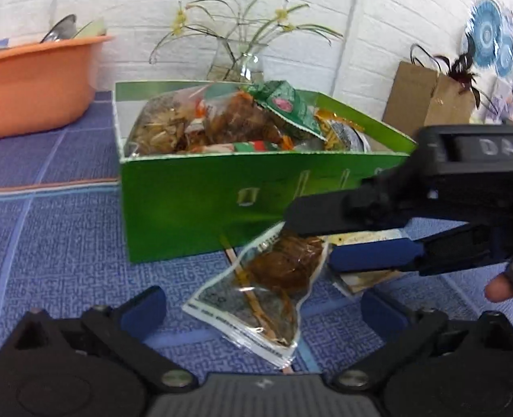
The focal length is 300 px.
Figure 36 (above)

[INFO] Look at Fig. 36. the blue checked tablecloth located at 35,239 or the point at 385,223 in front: the point at 385,223
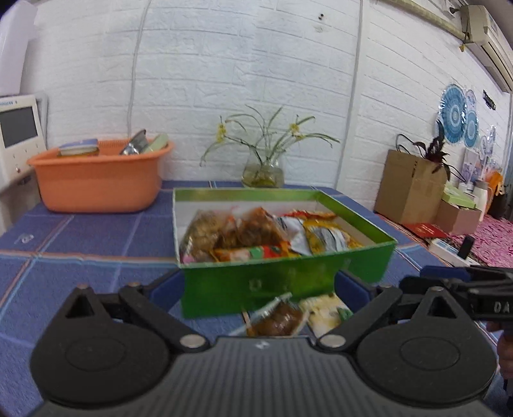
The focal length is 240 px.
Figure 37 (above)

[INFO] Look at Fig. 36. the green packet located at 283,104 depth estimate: 22.1 centimetres
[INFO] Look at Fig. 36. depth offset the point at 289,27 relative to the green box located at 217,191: 30.0 centimetres
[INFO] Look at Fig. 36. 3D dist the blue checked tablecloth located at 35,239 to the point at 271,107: 19.6 centimetres
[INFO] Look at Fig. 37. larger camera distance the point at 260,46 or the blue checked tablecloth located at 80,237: the point at 260,46
